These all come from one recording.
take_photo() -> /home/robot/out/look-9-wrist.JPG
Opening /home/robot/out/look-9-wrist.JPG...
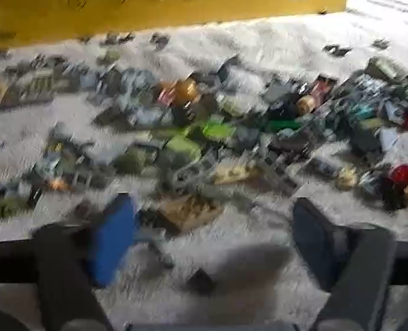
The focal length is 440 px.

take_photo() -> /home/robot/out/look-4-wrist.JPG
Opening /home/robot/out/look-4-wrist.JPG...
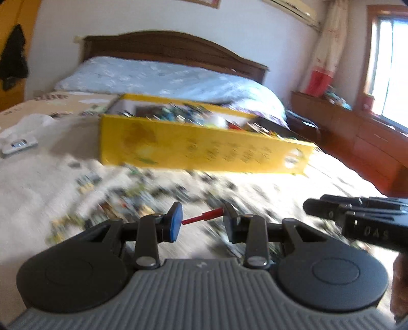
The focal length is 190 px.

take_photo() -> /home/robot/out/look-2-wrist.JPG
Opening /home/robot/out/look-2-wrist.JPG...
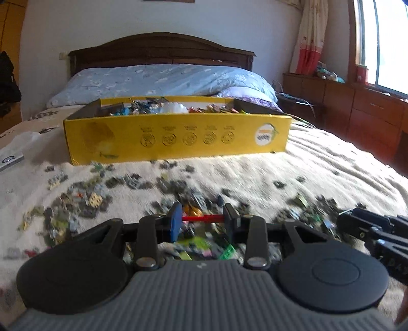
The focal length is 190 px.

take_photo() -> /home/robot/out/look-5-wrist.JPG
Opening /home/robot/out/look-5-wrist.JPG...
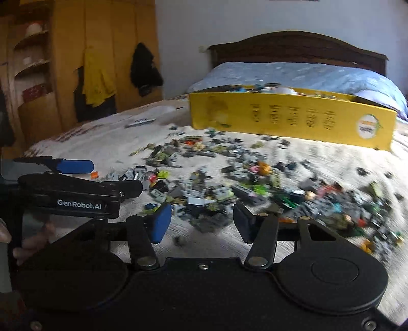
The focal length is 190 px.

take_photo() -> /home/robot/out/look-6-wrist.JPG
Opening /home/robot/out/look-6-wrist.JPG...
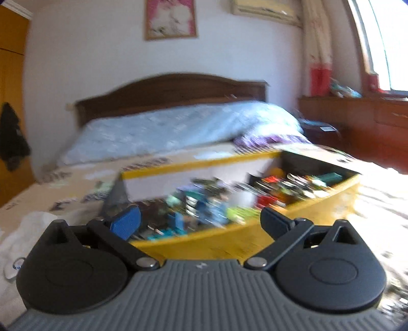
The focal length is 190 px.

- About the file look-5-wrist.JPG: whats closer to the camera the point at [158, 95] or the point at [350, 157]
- the point at [350, 157]
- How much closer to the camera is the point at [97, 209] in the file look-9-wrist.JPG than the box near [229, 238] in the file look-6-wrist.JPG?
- 3.9 centimetres
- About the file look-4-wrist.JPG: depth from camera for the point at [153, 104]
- 59.5 centimetres
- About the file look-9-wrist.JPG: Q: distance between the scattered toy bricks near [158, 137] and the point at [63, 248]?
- 15.3 centimetres
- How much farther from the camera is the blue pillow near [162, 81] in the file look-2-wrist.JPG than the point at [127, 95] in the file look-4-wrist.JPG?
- 84.0 centimetres
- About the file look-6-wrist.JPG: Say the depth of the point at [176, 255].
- 21.6 centimetres
